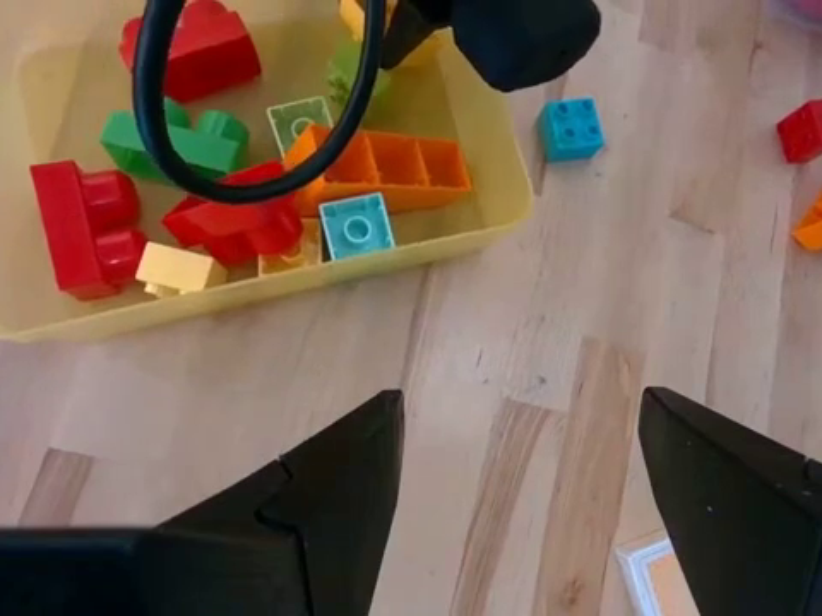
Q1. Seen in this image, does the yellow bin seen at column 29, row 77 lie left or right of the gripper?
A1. left

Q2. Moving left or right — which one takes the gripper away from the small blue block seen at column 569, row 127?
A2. left

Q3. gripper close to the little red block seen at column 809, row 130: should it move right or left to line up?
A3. right

